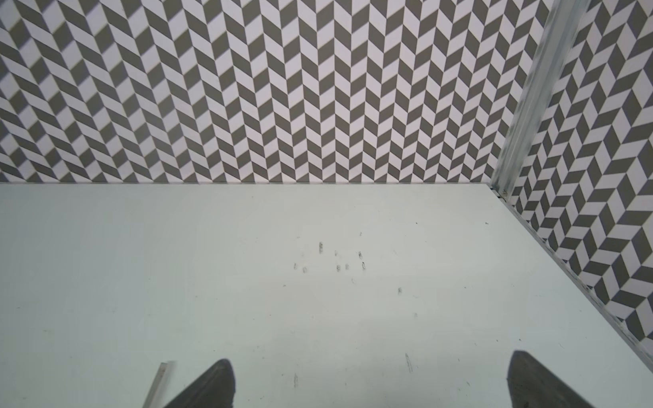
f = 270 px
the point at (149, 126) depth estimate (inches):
18.2
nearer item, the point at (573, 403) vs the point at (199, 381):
point at (573, 403)
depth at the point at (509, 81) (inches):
16.3
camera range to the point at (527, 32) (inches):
15.0
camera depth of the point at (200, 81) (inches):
16.8
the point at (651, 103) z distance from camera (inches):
10.3
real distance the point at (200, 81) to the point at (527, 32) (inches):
19.2
